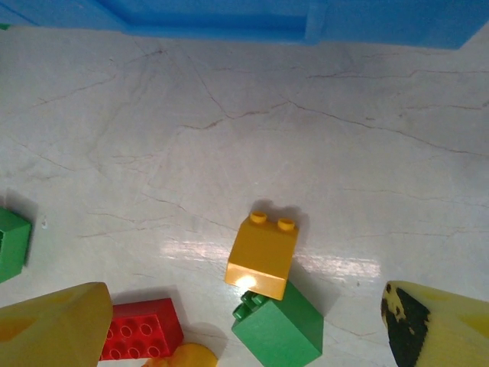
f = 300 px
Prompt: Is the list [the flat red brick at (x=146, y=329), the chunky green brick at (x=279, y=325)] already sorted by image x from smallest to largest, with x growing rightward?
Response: yes

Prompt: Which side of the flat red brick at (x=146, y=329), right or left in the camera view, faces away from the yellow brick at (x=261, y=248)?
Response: left

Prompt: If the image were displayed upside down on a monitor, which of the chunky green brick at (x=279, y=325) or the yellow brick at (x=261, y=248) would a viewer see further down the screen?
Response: the yellow brick

